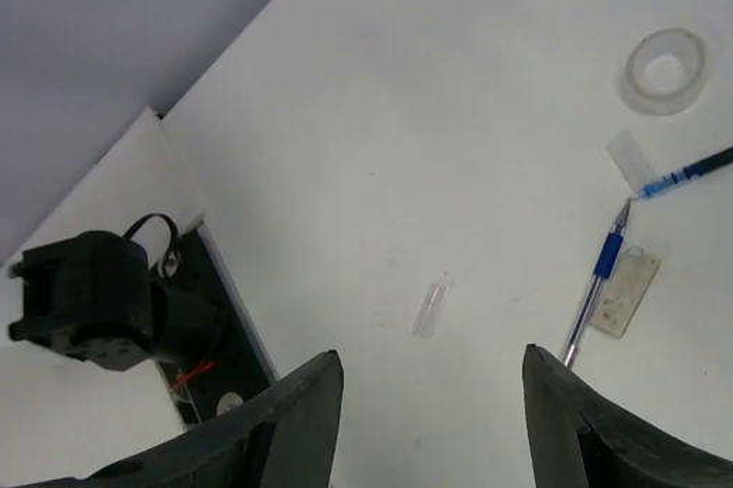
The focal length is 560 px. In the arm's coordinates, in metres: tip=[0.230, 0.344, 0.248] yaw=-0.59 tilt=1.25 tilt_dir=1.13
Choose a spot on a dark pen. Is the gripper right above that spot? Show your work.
Dark pen: at (729, 157)
Spot straight below the gripper: (599, 428)
Gap right in the picture ≈ 0.097 m
Gap up in the picture ≈ 0.153 m
Picture right, in the arm's axes = (cos(yaw), sin(yaw)) = (cos(-0.59), sin(-0.59)) = (0.831, -0.556)
Picture up, in the arm's axes = (-sin(yaw), cos(yaw)) = (0.556, 0.831)
Move = gap right × picture right + gap up × picture up = 0.097 × (0.831, -0.556) + 0.153 × (0.556, 0.831) = (0.166, 0.073) m
Target = tip + move = (0.230, 0.344) + (0.166, 0.073) = (0.396, 0.417) m
Distance to move = √(0.166² + 0.073²) = 0.181 m
Lined up (within 0.02 m)? 0.181 ≥ 0.02, so no
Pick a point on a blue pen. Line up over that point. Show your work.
Blue pen: at (597, 277)
Spot straight below the gripper: (599, 428)
Gap right in the picture ≈ 0.010 m
Gap up in the picture ≈ 0.092 m
Picture right, in the arm's axes = (cos(yaw), sin(yaw)) = (cos(-0.59), sin(-0.59)) = (0.831, -0.556)
Picture up, in the arm's axes = (-sin(yaw), cos(yaw)) = (0.556, 0.831)
Move = gap right × picture right + gap up × picture up = 0.010 × (0.831, -0.556) + 0.092 × (0.556, 0.831) = (0.059, 0.071) m
Target = tip + move = (0.230, 0.344) + (0.059, 0.071) = (0.289, 0.415) m
Distance to move = √(0.059² + 0.071²) = 0.092 m
Lined up before the move (within 0.02 m)? 0.092 ≥ 0.02, so no
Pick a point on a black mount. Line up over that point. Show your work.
Black mount: at (95, 300)
Spot straight below the gripper: (599, 428)
Gap right in the picture ≈ -0.293 m
Gap up in the picture ≈ 0.085 m
Picture right, in the arm's axes = (cos(yaw), sin(yaw)) = (cos(-0.59), sin(-0.59)) = (0.831, -0.556)
Picture up, in the arm's axes = (-sin(yaw), cos(yaw)) = (0.556, 0.831)
Move = gap right × picture right + gap up × picture up = -0.293 × (0.831, -0.556) + 0.085 × (0.556, 0.831) = (-0.196, 0.234) m
Target = tip + move = (0.230, 0.344) + (-0.196, 0.234) = (0.034, 0.578) m
Distance to move = √((-0.196)² + 0.234²) = 0.305 m
Lined up before the move (within 0.02 m)? 0.305 ≥ 0.02, so no
